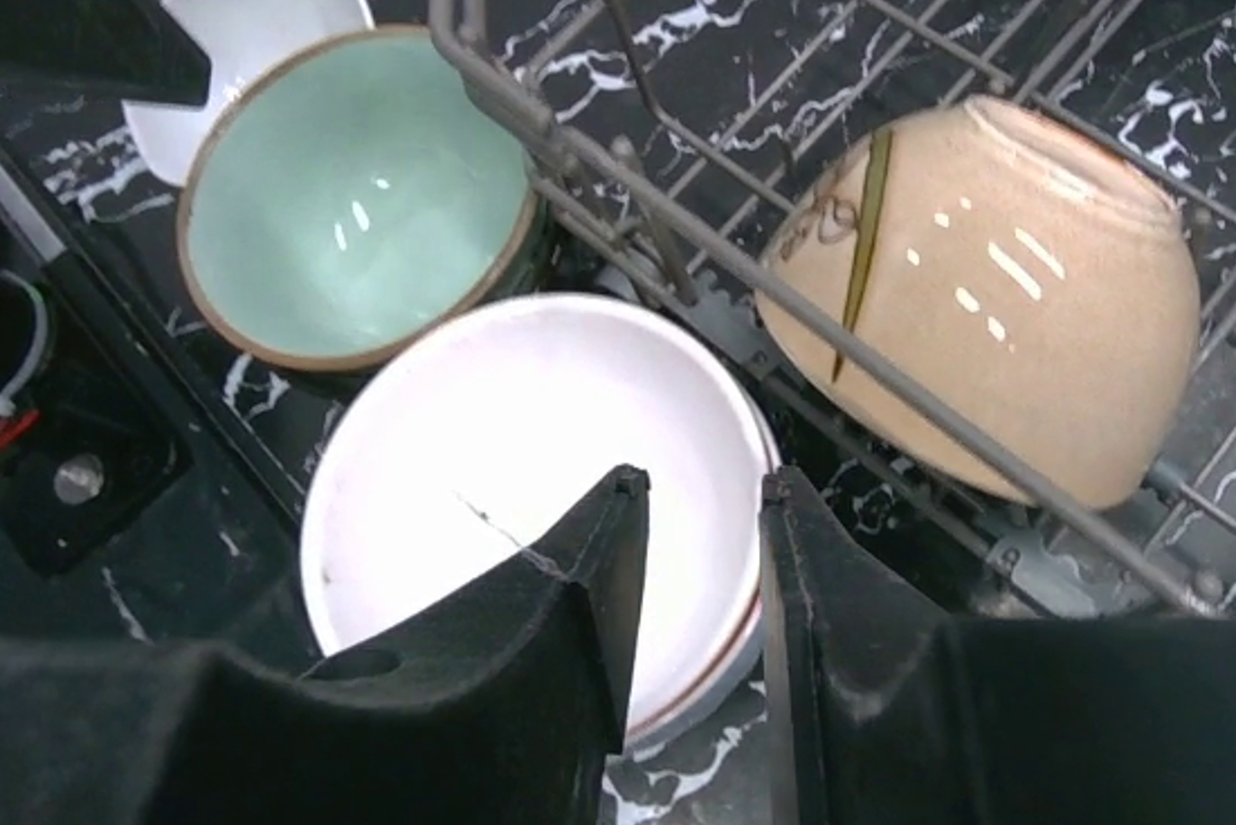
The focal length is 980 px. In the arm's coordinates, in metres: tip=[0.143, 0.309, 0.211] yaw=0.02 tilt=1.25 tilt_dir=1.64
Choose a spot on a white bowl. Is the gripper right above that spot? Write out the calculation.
White bowl: pixel (273, 3)
Where the gripper would land: (806, 636)
Offset right in the image ≈ -0.215 m
Offset up in the image ≈ 0.263 m
Image right, in the arm's axes = (cos(yaw), sin(yaw)) = (cos(0.02), sin(0.02)) = (1.000, 0.020)
Image up, in the arm's axes = (-sin(yaw), cos(yaw)) = (-0.020, 1.000)
Move = offset right × image right + offset up × image up = -0.215 × (1.000, 0.020) + 0.263 × (-0.020, 1.000) = (-0.220, 0.259) m
Target = tip + move = (0.143, 0.309) + (-0.220, 0.259) = (-0.077, 0.568) m
Length of the move = √((-0.220)² + 0.259²) = 0.340 m
Lined up (within 0.02 m)? 0.340 ≥ 0.02, so no
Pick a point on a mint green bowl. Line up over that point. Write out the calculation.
Mint green bowl: pixel (358, 212)
Where the gripper would land: (806, 636)
Offset right in the image ≈ -0.146 m
Offset up in the image ≈ 0.141 m
Image right, in the arm's axes = (cos(yaw), sin(yaw)) = (cos(0.02), sin(0.02)) = (1.000, 0.020)
Image up, in the arm's axes = (-sin(yaw), cos(yaw)) = (-0.020, 1.000)
Move = offset right × image right + offset up × image up = -0.146 × (1.000, 0.020) + 0.141 × (-0.020, 1.000) = (-0.149, 0.138) m
Target = tip + move = (0.143, 0.309) + (-0.149, 0.138) = (-0.006, 0.447) m
Length of the move = √((-0.149)² + 0.138²) = 0.203 m
Lined up to begin with (within 0.02 m)? 0.203 ≥ 0.02, so no
